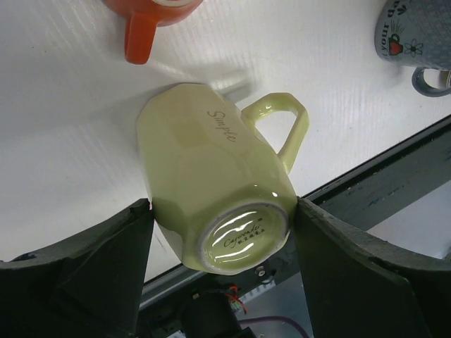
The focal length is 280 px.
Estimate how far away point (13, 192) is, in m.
0.19
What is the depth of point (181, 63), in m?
0.19
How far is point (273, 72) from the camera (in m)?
0.22
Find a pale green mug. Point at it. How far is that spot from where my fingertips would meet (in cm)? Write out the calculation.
Where the fingertips would meet: pixel (224, 205), depth ≈ 14.9 cm
Pale green mug: pixel (221, 191), depth ≈ 11.6 cm
Forward = object depth − fingertip depth = 11.6 − 14.9 = -3.3 cm
Right of the fingertips ≈ -0.1 cm
Down from the fingertips ≈ -0.9 cm
Distance = √(forward² + right² + down²) = √((-3.3)² + (-0.1)² + (-0.9)²) = 3.4 cm
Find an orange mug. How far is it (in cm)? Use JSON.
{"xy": [144, 14], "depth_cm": 12.9}
